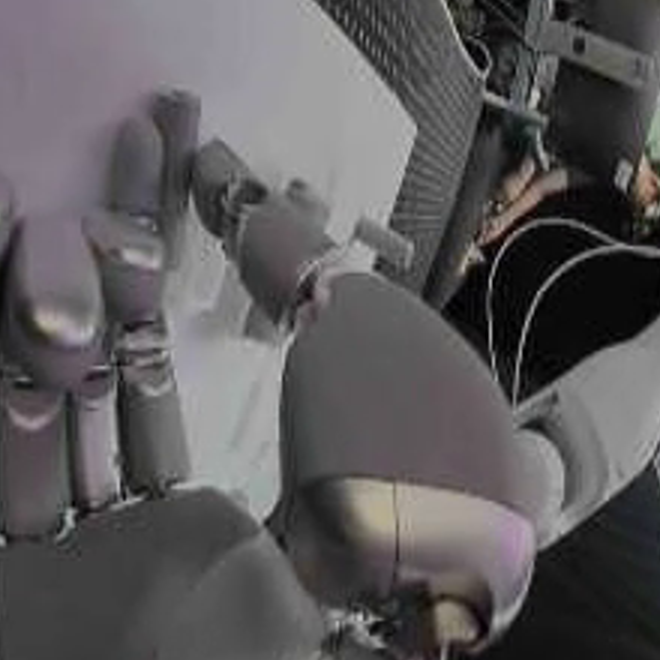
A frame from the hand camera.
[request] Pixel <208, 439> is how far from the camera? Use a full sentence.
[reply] Pixel <208, 439> appears at a camera distance of 248mm.
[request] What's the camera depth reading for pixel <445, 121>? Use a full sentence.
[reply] Seen from the camera, pixel <445, 121> lies at a depth of 469mm.
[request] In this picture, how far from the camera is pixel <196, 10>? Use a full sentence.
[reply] Pixel <196, 10> is at a depth of 114mm.
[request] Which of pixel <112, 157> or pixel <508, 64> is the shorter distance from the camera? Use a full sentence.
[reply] Comparing pixel <112, 157> with pixel <508, 64>, the nearer to the camera is pixel <112, 157>.
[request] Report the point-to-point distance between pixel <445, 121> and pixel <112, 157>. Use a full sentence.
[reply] The direct distance between pixel <445, 121> and pixel <112, 157> works out to 446mm.
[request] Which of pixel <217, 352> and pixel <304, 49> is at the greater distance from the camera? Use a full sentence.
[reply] In terms of distance to the camera, between pixel <217, 352> and pixel <304, 49> the larger belongs to pixel <217, 352>.
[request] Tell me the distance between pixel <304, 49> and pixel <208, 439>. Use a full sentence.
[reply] Going straight from pixel <304, 49> to pixel <208, 439> covers 191mm.
